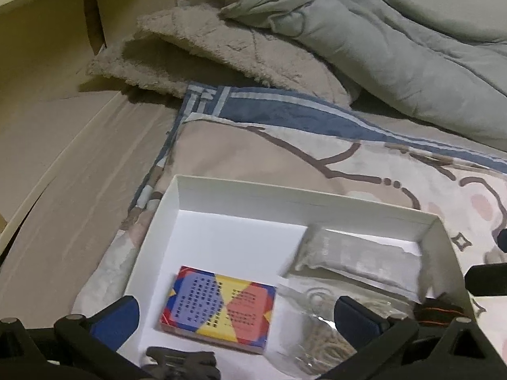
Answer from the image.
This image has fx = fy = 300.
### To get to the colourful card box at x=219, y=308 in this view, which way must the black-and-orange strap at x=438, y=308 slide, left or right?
left

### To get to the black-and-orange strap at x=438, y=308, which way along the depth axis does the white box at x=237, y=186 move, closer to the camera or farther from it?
closer

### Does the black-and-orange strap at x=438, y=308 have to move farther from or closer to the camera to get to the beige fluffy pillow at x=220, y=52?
farther

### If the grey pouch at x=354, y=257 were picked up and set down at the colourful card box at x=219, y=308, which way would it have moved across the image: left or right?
left

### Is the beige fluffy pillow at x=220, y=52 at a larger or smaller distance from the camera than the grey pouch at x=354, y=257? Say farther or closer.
farther

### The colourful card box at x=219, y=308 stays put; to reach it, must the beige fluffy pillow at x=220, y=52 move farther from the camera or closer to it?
closer

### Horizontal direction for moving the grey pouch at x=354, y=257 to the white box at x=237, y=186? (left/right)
left

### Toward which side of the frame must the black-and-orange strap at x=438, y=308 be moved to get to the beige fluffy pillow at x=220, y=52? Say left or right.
left

